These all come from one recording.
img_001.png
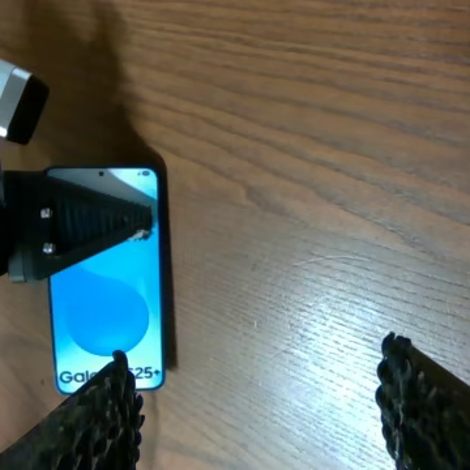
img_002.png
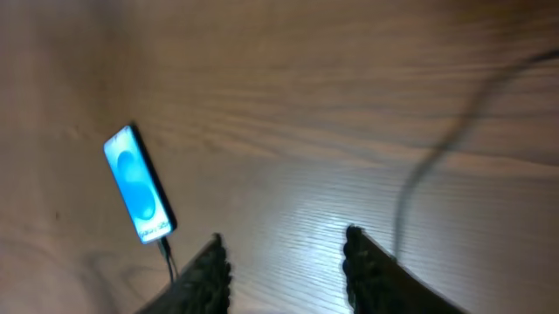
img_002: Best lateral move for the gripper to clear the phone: right.
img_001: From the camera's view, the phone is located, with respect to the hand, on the left.
